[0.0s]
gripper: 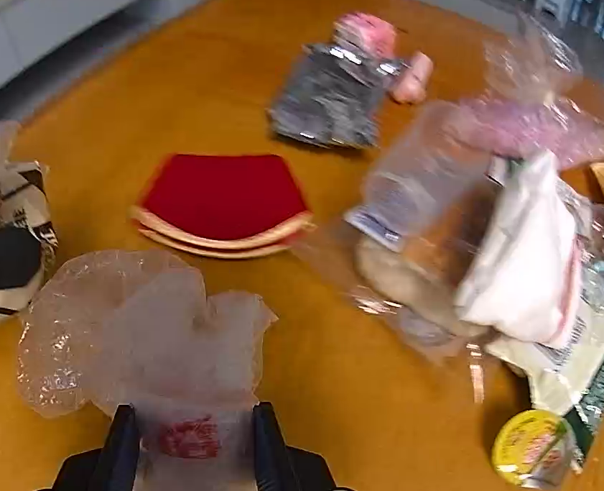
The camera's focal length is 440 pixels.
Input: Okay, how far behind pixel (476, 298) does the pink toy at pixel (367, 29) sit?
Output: ~193mm.
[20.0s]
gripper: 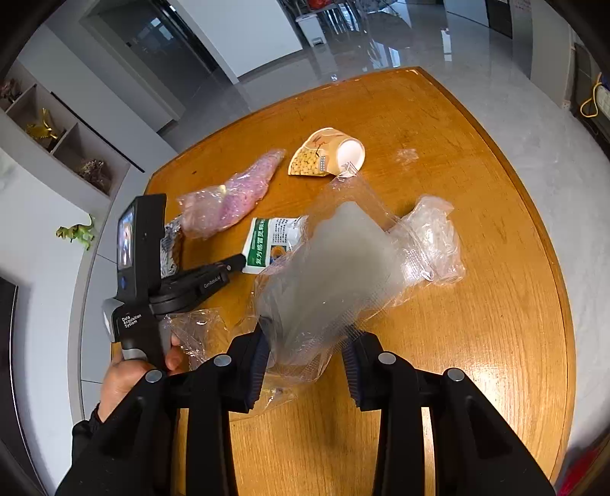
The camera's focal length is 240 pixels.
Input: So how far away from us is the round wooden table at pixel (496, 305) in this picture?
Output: ~162mm.
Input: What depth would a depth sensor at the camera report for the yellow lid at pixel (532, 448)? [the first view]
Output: ~166mm.
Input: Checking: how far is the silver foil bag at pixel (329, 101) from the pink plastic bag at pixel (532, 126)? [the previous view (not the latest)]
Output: ~145mm.
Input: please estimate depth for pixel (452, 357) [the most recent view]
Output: ~164mm.
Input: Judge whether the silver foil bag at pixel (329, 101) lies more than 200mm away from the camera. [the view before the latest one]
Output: Yes.
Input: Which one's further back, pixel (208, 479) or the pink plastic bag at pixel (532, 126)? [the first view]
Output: The pink plastic bag at pixel (532, 126).
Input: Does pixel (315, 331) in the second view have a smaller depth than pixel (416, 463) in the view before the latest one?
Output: Yes.
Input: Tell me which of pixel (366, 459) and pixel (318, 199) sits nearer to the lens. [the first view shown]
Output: Pixel (366, 459).
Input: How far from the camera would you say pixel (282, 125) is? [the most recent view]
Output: ~385mm.
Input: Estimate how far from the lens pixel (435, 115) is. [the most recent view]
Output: ~269mm.
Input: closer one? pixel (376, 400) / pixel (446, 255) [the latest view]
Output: Pixel (376, 400).
